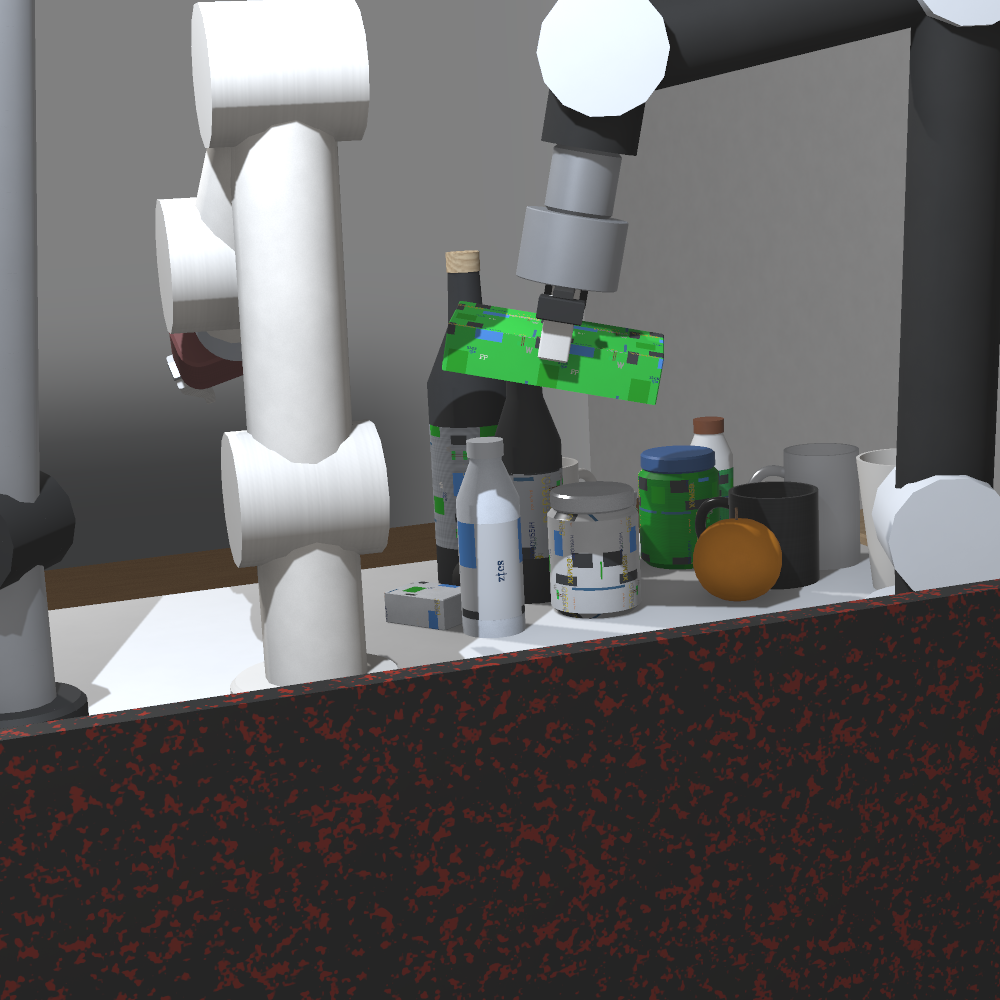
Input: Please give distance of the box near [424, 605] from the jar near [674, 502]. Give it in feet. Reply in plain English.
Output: The distance from the box near [424, 605] to the jar near [674, 502] is 0.9 feet.
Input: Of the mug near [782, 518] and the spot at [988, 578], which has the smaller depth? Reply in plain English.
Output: Of the mug near [782, 518] and the spot at [988, 578], nearest the camera position is the spot at [988, 578].
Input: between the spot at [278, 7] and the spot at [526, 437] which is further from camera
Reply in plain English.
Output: Between the spot at [526, 437] and the spot at [278, 7], the one that lies farther from the camera is the spot at [526, 437].
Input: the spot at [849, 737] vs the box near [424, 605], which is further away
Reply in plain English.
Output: Given the spot at [849, 737] and the box near [424, 605], the farther one from the lens is the box near [424, 605].
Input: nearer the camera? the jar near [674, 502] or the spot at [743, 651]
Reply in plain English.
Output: Checking the jar near [674, 502] against the spot at [743, 651], the one with less depth is the spot at [743, 651].
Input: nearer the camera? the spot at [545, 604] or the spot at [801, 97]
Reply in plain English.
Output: Of the spot at [545, 604] and the spot at [801, 97], the camera is closer to the spot at [545, 604].
